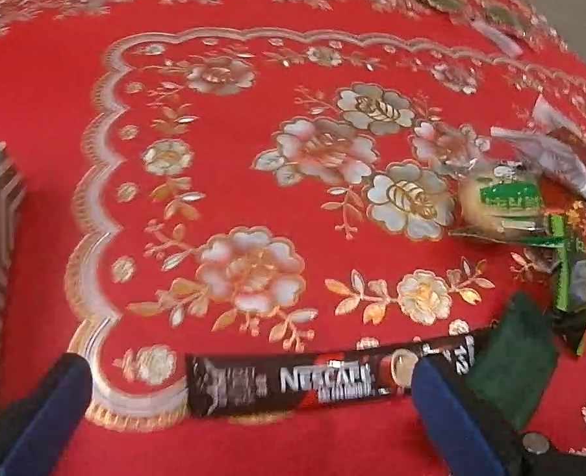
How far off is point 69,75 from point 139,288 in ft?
0.60

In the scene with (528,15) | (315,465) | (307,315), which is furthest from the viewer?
(528,15)

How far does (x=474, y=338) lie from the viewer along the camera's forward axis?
0.588ft

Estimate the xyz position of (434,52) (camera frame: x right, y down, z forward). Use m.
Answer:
(0.135, -0.170, 0.325)

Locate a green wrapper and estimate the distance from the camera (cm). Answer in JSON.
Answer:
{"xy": [503, 199], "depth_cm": 20.0}

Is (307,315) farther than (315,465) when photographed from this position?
Yes

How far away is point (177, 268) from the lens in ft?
0.58

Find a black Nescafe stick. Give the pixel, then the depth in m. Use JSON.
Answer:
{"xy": [334, 378], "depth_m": 0.155}

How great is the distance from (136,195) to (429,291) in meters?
0.16

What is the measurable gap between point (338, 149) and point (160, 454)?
0.19 m

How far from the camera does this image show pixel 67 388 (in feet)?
0.28

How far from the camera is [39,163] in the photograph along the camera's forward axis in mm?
195

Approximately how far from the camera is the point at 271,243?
0.634 feet

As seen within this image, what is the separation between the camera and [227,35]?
284mm

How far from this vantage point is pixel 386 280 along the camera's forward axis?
19.4cm

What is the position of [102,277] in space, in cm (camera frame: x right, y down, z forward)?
(-8.7, 1.8, 16.9)

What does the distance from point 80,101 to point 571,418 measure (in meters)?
0.36

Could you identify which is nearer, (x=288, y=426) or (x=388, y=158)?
(x=288, y=426)

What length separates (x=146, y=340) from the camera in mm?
158

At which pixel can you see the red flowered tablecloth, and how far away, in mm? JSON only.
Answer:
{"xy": [256, 120], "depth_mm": 236}
